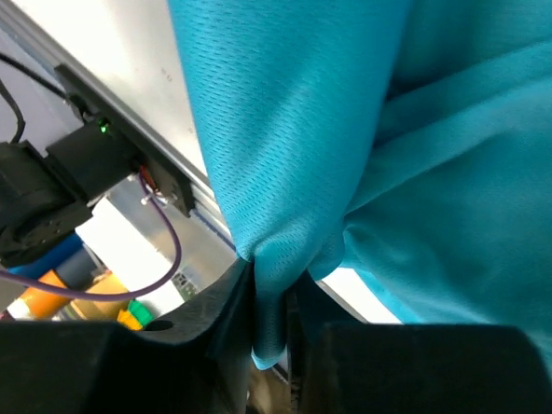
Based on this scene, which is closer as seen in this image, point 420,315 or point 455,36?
point 455,36

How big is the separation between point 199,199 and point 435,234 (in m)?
0.245

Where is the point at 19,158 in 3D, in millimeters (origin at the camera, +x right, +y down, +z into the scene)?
(-219, -42, 315)

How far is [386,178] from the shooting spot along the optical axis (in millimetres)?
106

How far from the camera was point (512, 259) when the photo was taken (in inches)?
4.08

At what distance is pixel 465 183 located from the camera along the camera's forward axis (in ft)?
0.328

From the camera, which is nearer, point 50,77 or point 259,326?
point 259,326

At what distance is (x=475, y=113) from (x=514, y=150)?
0.013m

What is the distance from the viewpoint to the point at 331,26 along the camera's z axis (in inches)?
2.77

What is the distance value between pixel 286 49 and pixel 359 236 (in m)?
0.079

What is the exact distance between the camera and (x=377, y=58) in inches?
3.01

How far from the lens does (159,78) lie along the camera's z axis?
0.727 feet

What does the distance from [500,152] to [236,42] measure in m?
0.068

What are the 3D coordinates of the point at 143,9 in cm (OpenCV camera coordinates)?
(-6.5, -9.6, 18.0)

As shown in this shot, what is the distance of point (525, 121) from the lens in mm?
80

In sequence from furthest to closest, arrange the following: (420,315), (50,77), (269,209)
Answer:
(50,77) → (420,315) → (269,209)

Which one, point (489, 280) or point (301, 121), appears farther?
point (489, 280)

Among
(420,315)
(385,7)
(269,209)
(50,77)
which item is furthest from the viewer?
(50,77)

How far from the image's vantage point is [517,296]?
108 mm

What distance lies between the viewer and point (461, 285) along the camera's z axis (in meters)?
0.117

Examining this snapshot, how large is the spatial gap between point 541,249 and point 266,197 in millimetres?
76

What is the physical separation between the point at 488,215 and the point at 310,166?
0.055 meters

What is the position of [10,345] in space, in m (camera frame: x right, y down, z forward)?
(-0.024, 0.012, 0.033)
